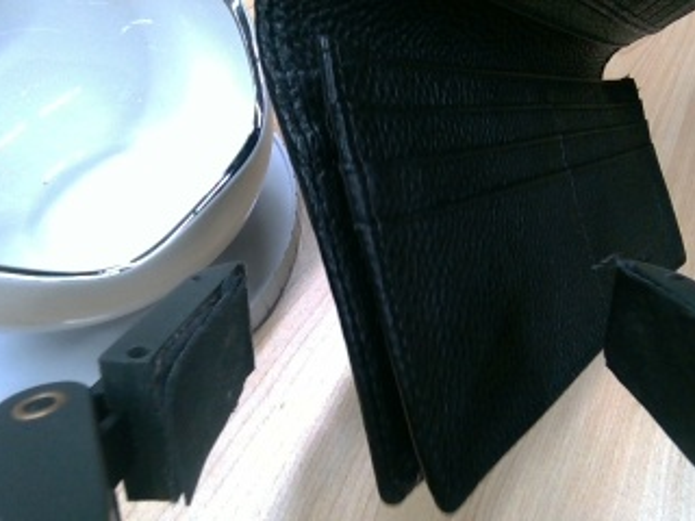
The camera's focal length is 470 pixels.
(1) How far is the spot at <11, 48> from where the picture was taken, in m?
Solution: The depth is 0.177 meters.
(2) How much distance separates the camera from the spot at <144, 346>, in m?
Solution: It's roughly 0.069 meters from the lens.
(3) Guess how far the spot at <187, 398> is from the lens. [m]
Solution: It's 0.075 meters away.
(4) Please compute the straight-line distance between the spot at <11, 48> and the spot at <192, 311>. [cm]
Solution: Around 16.1 centimeters.
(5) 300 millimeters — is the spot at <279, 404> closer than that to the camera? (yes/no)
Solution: Yes.
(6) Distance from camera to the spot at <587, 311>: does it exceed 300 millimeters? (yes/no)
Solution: No.
